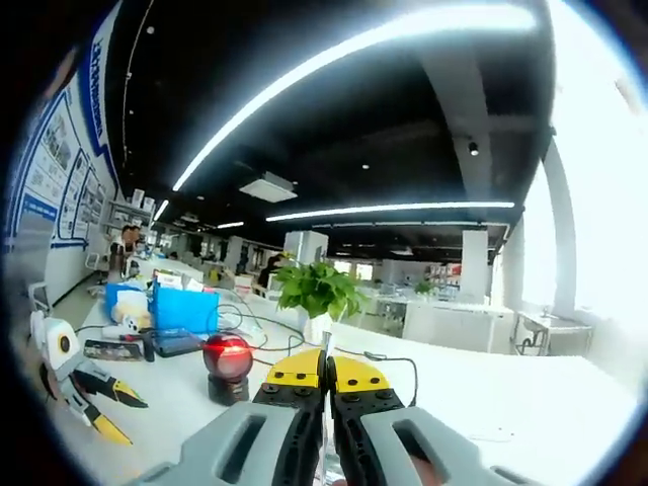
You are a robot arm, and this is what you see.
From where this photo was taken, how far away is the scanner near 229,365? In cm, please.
About 29.0 cm.
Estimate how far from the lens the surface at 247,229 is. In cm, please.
About 523.1 cm.
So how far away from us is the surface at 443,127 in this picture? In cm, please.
About 199.4 cm.
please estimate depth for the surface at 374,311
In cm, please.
About 415.3 cm.
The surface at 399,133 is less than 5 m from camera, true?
Yes.
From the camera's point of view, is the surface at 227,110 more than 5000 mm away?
No.
